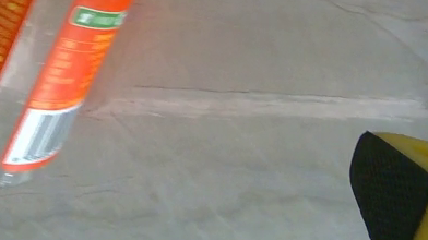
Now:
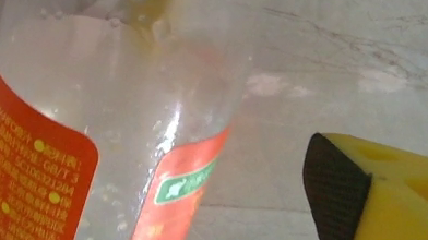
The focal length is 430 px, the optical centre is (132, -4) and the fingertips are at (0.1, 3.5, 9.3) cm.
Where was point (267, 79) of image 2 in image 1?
out of view
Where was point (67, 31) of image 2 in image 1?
out of view
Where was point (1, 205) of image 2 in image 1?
out of view
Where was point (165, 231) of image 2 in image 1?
[76, 49]
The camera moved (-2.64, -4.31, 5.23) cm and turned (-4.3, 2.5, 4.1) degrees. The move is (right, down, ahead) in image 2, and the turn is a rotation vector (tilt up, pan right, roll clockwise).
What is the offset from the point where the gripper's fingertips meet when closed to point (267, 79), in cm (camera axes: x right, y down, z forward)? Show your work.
Match in image 1: out of view, so can't triangulate
Depth: about 12.4 cm
Right of the camera = (x - centre x) * depth / focal length = (267 - 132) * 12.4 / 430 = 3.9 cm
Down from the camera = (y - centre y) * depth / focal length = (79 - (-4)) * 12.4 / 430 = 2.4 cm
Offset = (right, down, depth) - fingertips = (3.9, 2.4, 12.4) - (0.1, 3.5, 9.3) = (3.8, -1.1, 3.1) cm
Is that point where the fingertips would close? no
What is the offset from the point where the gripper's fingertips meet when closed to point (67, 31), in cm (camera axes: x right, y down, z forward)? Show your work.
Match in image 1: out of view, so can't triangulate
Depth: about 8.3 cm
Right of the camera = (x - centre x) * depth / focal length = (67 - 132) * 8.3 / 430 = -1.3 cm
Down from the camera = (y - centre y) * depth / focal length = (31 - (-4)) * 8.3 / 430 = 0.7 cm
Offset = (right, down, depth) - fingertips = (-1.3, 0.7, 8.3) - (0.1, 3.5, 9.3) = (-1.4, -2.8, -1.0) cm
Is that point where the fingertips would close? no
